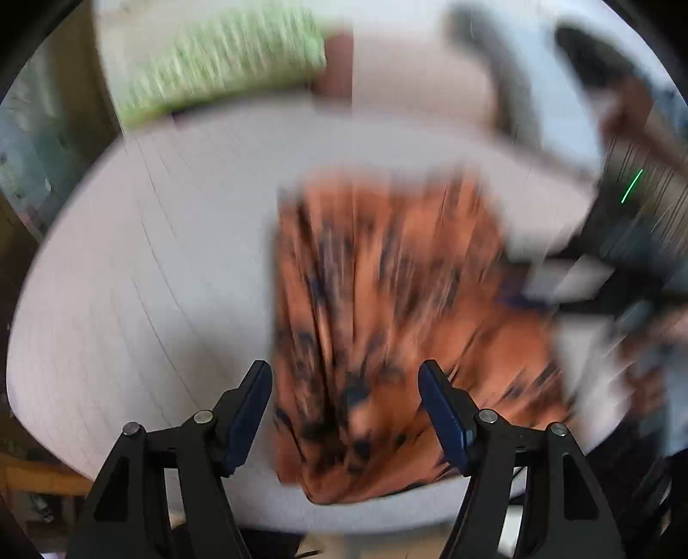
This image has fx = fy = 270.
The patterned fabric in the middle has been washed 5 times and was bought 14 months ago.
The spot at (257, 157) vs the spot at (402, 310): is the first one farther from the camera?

yes

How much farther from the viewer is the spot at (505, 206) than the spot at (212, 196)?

6.0 centimetres

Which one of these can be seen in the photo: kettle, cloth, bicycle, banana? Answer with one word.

Cloth

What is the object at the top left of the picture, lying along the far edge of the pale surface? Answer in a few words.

A green patterned pillow

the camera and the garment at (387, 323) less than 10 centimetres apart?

no

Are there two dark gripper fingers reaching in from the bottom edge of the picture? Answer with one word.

Yes

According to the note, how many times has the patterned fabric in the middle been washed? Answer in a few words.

5 times

